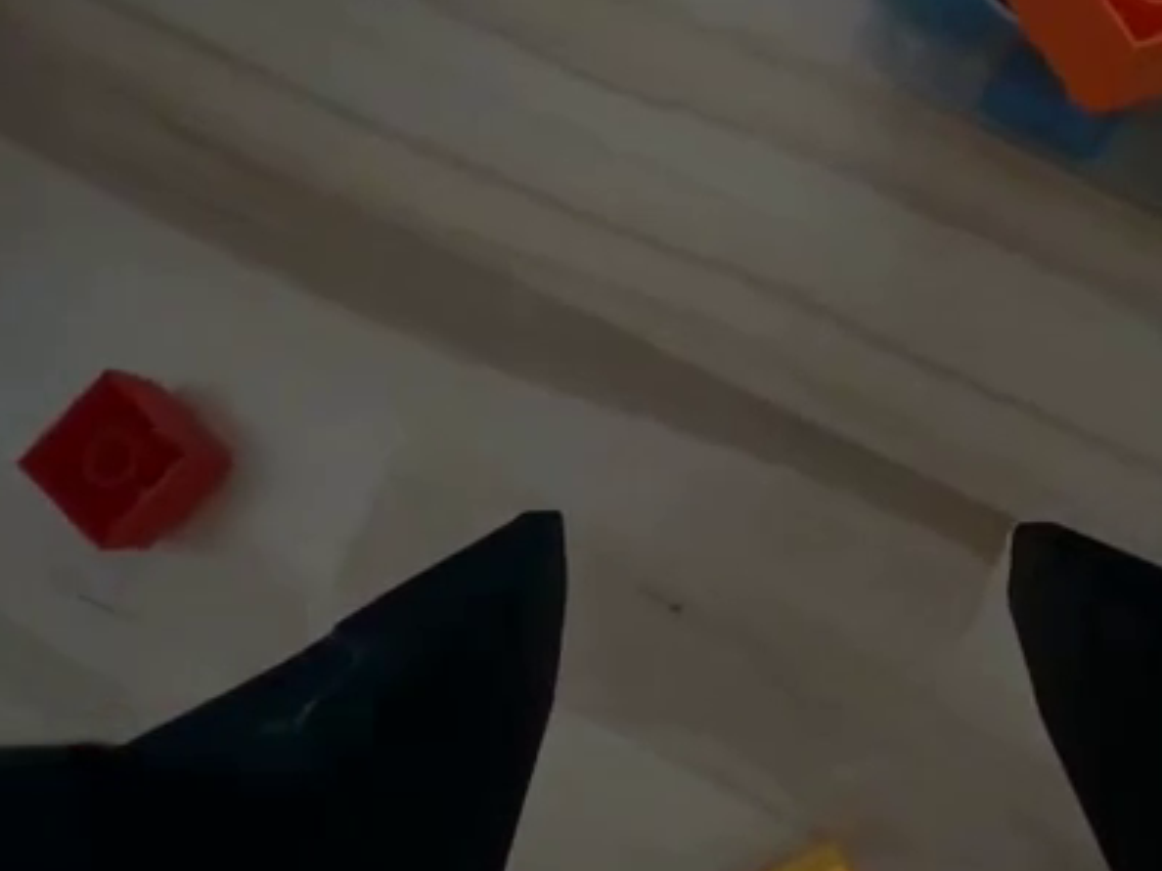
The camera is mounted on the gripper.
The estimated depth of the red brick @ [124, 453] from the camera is 22.9 cm.
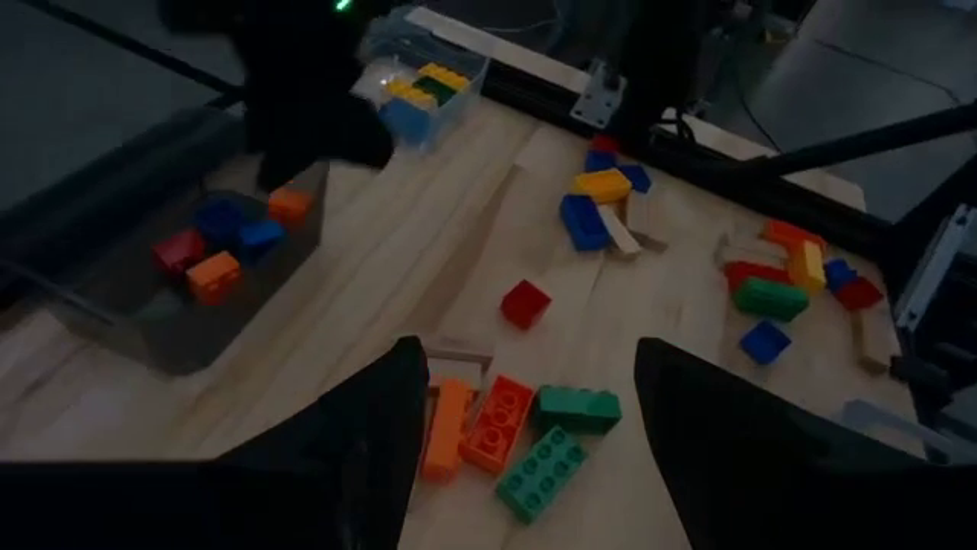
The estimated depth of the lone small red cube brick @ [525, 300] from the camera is 43.2 cm.
